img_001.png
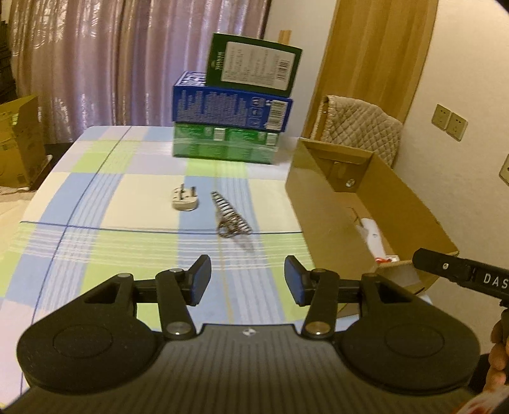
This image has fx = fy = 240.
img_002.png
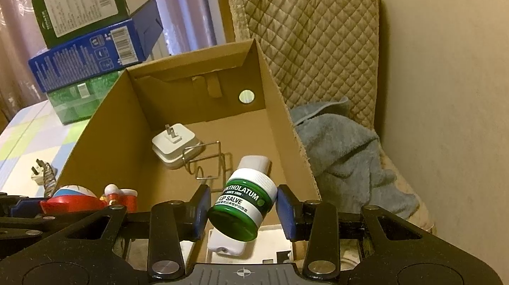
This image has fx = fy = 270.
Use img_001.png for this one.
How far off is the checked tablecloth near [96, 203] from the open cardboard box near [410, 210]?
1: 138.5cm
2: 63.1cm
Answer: 2
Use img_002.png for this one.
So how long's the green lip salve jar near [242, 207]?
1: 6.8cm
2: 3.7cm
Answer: 2
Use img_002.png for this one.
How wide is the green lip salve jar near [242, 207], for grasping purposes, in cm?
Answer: 2.4cm
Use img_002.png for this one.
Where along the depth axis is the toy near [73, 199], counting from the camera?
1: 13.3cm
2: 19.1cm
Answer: 1
